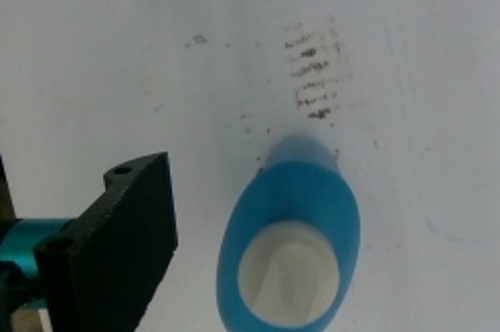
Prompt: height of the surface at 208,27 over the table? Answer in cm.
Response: 0.0 cm.

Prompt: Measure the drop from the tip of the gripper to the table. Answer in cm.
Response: 21.6 cm.

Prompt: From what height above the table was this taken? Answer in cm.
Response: 32.8 cm.

